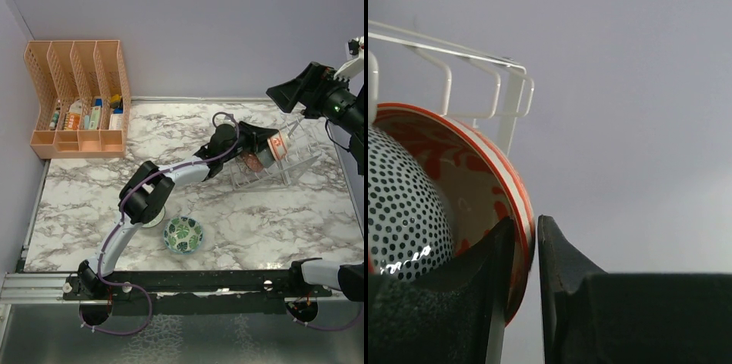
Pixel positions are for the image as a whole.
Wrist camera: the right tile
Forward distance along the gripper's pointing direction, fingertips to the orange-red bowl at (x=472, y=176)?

2.8 cm

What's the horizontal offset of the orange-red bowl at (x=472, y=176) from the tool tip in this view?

3.0 cm left

